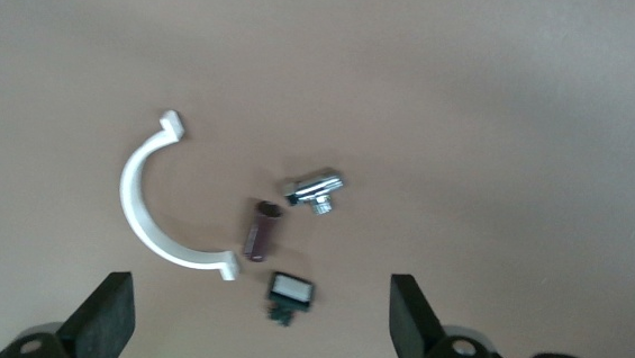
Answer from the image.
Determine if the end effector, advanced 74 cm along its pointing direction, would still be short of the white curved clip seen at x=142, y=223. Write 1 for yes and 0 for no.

0

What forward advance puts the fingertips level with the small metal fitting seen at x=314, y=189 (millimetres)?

284 mm or so.

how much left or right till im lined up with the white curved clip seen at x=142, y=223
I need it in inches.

I'd say 6.1 in to the left.

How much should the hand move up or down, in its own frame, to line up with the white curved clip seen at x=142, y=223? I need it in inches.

Move the gripper 2.7 in down.

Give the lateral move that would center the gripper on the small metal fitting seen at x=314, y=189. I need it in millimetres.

Roughly 36 mm to the right.

